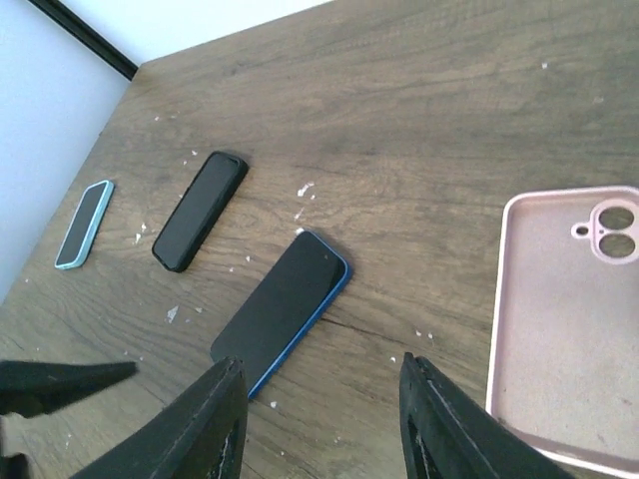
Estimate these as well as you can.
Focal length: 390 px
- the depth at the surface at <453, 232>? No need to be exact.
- 28 cm.
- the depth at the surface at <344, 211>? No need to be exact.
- 35 cm.
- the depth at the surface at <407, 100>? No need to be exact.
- 36 cm.
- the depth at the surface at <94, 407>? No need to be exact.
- 43 cm.
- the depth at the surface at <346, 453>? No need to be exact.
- 26 cm.
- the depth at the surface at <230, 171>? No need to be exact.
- 45 cm.
